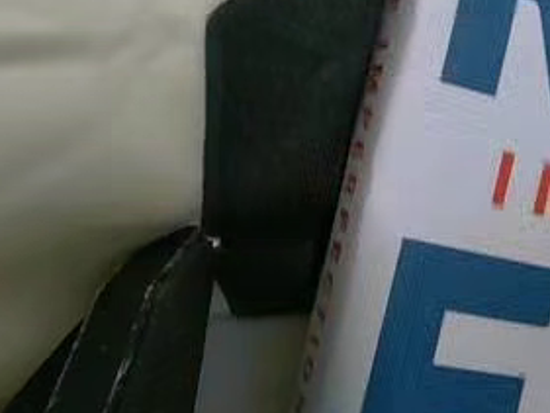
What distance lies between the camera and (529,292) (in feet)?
0.337

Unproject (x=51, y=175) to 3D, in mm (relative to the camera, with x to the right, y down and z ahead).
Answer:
(-24, -3, 90)

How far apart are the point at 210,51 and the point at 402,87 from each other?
0.024 m

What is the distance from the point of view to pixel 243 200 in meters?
0.100

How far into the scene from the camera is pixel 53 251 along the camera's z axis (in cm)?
9.1

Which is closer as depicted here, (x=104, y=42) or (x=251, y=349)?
(x=104, y=42)

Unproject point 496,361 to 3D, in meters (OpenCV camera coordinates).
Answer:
(0.029, 0.020, 0.103)

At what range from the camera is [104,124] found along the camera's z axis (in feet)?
0.304

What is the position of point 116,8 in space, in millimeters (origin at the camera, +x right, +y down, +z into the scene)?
(-17, -22, 92)

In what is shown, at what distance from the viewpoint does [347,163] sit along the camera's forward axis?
0.332 feet

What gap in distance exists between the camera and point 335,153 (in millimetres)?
103

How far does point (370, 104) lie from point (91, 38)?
0.109 feet

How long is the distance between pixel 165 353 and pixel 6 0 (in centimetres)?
3.9

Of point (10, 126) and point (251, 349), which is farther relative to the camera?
point (251, 349)

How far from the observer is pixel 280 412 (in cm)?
11.9

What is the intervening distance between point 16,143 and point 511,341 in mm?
64

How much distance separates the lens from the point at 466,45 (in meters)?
0.096

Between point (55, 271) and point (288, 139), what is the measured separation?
31 millimetres

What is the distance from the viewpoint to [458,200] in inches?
3.88
